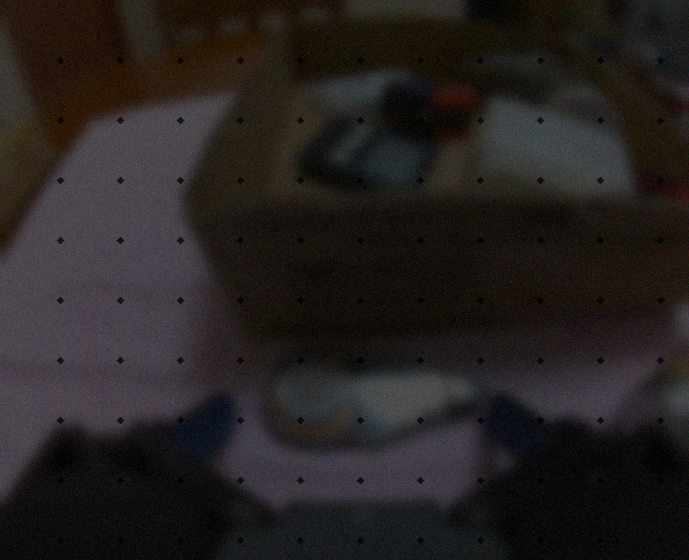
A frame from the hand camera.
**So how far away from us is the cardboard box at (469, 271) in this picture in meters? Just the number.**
0.132

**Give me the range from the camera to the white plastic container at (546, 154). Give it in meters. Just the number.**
0.160

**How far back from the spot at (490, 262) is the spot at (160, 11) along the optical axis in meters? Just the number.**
0.425

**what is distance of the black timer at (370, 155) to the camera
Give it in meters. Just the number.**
0.202

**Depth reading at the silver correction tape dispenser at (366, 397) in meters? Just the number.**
0.140

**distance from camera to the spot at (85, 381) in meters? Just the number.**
0.154

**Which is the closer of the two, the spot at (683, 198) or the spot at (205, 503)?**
spot at (205, 503)

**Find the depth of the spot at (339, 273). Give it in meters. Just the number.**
0.132

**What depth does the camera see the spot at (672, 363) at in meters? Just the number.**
0.116

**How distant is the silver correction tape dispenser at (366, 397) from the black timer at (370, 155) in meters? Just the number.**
0.128

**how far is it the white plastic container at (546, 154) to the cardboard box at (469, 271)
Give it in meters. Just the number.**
0.083

